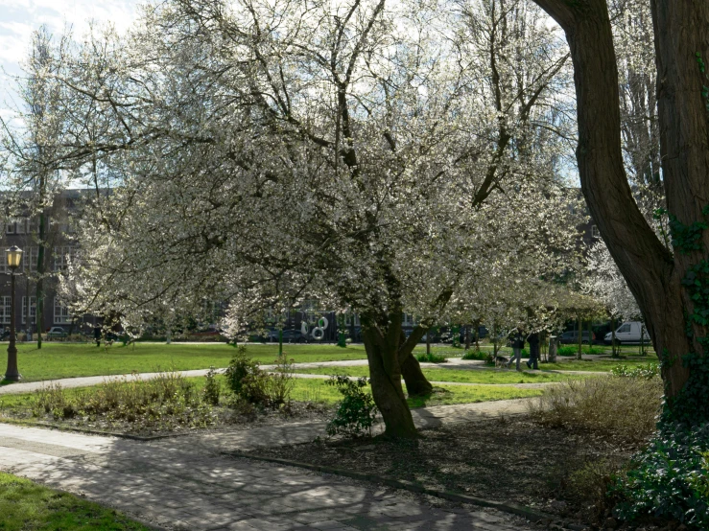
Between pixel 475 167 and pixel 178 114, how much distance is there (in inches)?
184

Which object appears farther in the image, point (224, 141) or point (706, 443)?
point (224, 141)

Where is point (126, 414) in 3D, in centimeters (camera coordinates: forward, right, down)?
(1349, -388, 254)

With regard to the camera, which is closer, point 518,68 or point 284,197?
point 284,197

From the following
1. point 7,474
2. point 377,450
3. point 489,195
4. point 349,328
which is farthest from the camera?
point 349,328

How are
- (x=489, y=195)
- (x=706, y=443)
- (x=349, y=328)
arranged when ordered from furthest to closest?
1. (x=349, y=328)
2. (x=489, y=195)
3. (x=706, y=443)

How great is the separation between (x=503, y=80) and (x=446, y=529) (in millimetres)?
8127

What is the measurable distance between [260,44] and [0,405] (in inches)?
392

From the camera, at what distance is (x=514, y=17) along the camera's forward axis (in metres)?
13.4

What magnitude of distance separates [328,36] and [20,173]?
4.70m

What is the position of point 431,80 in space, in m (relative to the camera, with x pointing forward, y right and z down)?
(11.31, 1.09, -2.63)

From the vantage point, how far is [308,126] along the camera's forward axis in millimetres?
10023

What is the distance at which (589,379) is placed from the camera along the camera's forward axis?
43.7ft

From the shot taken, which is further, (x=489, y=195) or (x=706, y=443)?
(x=489, y=195)

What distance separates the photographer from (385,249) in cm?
901

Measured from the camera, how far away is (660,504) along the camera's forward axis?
577 centimetres

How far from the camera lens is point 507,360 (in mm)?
30766

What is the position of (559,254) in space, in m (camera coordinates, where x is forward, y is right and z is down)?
(13.30, 3.44, -0.18)

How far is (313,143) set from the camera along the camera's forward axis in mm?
9953

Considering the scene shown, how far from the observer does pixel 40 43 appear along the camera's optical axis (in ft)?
52.1

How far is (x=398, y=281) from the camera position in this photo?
30.9 feet

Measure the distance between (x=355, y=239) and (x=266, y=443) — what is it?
3.60 metres

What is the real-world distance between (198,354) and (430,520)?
31258 millimetres
